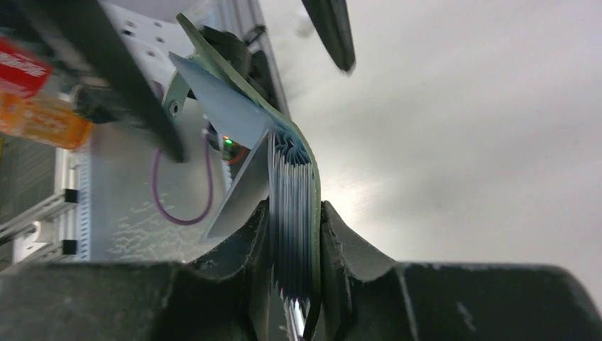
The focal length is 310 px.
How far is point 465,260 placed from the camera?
1.032 feet

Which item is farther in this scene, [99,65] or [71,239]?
[71,239]

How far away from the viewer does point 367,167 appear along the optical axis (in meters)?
0.383

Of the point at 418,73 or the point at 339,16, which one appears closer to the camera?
the point at 339,16

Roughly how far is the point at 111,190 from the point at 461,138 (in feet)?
1.999

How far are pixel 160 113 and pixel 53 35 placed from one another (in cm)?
4.3

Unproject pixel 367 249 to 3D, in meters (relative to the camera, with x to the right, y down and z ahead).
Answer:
(0.019, 0.022, 0.088)

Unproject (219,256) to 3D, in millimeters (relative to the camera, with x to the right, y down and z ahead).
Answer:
(-21, 23, 81)

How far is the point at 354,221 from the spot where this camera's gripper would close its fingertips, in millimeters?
240

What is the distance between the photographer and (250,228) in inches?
4.14

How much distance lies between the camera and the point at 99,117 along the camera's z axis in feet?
1.966

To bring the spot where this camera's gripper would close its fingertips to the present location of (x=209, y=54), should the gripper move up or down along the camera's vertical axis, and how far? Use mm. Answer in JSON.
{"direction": "up", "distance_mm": 68}

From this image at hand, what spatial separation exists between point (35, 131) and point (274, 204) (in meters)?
0.697

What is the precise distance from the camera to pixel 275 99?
1.513 ft

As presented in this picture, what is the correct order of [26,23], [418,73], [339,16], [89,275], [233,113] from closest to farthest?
[89,275], [26,23], [339,16], [233,113], [418,73]

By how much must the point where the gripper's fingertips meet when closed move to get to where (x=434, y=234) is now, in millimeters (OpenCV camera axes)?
(149, 51, 183)

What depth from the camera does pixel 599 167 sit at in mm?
284

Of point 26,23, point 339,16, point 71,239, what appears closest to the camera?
point 26,23

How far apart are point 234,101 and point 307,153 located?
41 mm

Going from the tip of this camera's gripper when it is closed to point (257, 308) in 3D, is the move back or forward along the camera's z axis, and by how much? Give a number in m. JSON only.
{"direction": "back", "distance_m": 0.064}

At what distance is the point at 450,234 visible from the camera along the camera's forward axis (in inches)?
12.83

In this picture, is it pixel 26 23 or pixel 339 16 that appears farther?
pixel 339 16

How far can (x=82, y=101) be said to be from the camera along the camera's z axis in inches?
23.08

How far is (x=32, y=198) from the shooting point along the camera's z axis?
7.505 feet

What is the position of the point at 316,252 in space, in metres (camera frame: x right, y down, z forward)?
(0.006, 0.029, 0.112)

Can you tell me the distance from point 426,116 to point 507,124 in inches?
3.27

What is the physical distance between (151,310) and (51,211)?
31.32 inches
